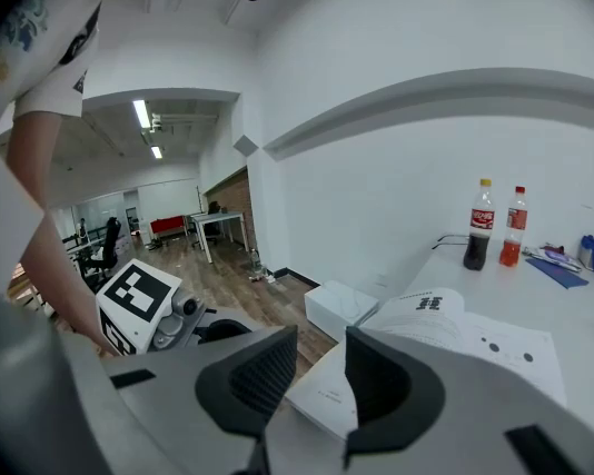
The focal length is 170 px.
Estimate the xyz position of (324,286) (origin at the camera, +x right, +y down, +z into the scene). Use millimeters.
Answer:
(217, 398, 1312)

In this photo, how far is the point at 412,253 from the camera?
2.777 feet

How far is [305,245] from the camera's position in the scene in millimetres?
1701

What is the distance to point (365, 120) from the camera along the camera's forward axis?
35.54 inches

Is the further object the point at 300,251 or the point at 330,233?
the point at 300,251

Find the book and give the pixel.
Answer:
(459, 337)

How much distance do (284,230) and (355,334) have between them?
1.92m

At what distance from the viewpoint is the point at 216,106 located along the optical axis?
299.7cm

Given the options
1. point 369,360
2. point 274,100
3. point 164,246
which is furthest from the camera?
point 164,246

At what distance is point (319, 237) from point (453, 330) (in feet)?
4.49

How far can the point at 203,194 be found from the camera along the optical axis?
18.611 ft

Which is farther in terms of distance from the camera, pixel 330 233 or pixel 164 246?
pixel 164 246

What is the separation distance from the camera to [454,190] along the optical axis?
0.60 metres

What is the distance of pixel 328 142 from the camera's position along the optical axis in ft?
3.90

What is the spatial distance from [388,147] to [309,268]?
4.282 ft

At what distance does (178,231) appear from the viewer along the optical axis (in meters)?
5.66

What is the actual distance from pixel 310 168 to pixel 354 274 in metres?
0.97

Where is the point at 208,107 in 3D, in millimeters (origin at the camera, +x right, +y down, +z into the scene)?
(-1966, -2795, 2962)
